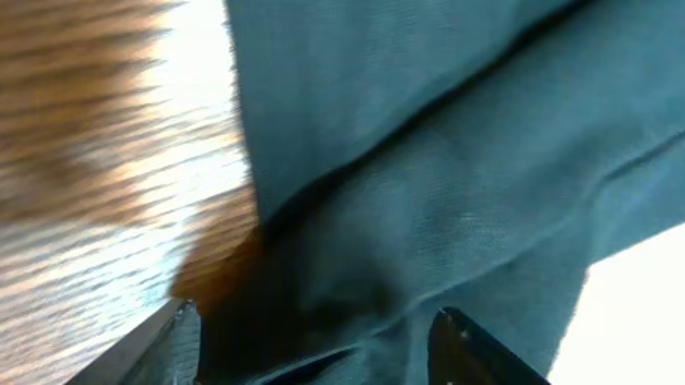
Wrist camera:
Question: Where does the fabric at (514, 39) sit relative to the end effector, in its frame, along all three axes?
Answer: 0.049 meters right, 0.044 meters up and 0.049 meters forward

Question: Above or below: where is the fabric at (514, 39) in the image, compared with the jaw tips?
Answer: above

